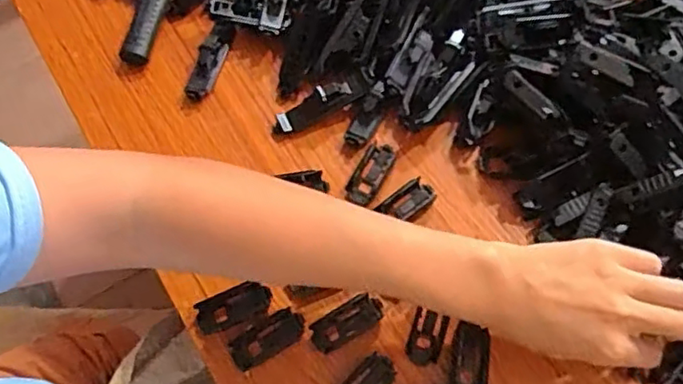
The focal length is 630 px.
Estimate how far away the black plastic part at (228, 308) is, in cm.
41.2
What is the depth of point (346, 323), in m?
0.409
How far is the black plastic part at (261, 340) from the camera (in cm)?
40.7
